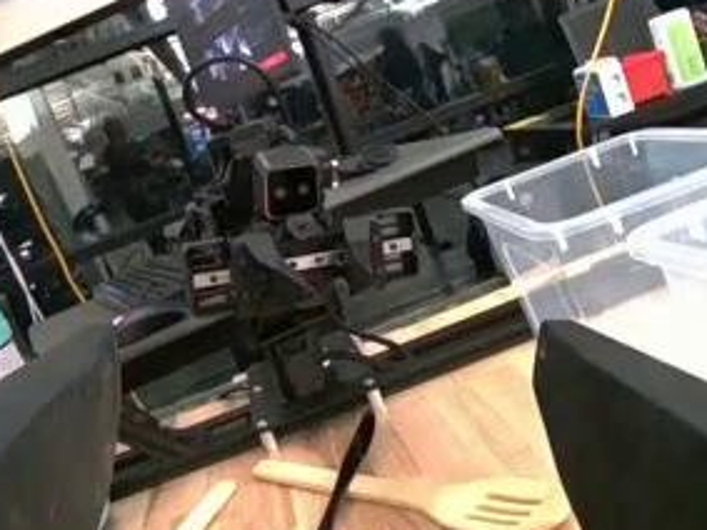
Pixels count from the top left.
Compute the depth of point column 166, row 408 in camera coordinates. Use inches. I'd say 39 inches.
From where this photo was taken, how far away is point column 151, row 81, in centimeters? It's about 380 centimeters away.
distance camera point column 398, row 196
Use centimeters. 126 centimeters, roughly.
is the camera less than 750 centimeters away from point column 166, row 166 Yes
